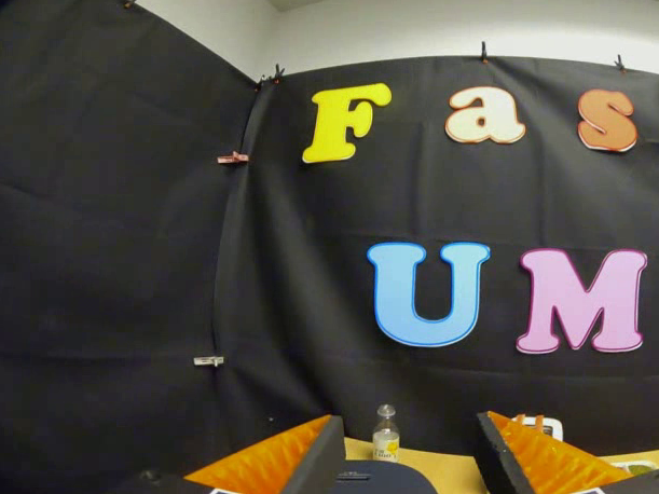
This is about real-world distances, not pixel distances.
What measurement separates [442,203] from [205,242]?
745 millimetres

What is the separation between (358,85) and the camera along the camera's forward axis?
1143mm

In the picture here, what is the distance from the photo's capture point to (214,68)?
3.686ft

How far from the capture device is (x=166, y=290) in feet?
3.050

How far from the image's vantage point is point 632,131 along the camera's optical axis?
0.686m

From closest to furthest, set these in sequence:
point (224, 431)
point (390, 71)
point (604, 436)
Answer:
1. point (604, 436)
2. point (224, 431)
3. point (390, 71)

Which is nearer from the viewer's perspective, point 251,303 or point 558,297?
point 558,297

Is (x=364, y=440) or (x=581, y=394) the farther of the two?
(x=364, y=440)

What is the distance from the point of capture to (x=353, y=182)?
105.8cm

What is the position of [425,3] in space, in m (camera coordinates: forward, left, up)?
(1.452, -0.407, 1.567)

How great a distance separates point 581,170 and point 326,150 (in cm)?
79.7

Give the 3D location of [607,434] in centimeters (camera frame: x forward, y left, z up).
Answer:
(57.3, -70.0, -58.1)

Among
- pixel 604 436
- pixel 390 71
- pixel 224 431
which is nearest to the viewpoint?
pixel 604 436

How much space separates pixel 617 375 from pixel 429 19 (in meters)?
1.935

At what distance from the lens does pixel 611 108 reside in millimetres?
726

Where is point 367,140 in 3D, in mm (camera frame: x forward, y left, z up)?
(1071, -107, 386)

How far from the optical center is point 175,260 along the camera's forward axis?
975 mm

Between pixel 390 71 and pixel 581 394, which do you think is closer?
pixel 581 394

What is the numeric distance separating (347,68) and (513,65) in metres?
0.615

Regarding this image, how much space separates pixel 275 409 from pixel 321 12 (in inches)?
99.94

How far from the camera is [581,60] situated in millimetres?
864

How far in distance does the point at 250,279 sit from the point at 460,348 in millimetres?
689

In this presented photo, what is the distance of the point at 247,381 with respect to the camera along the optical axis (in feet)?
3.469
